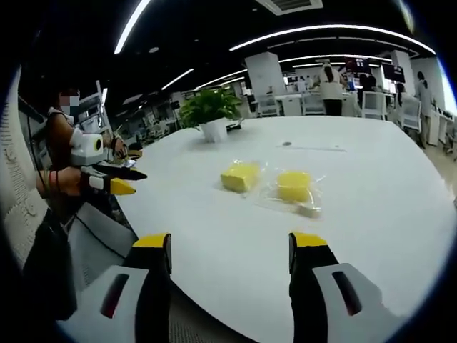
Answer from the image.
the potted plant camera range (m) = 0.741
the yellow silicone block at 240,178 camera range (m) = 0.384
true width of the yellow silicone block at 240,178 (m) = 0.101
Euclidean distance the potted plant at 205,110 to the yellow silicone block at 240,178 (m) = 0.510
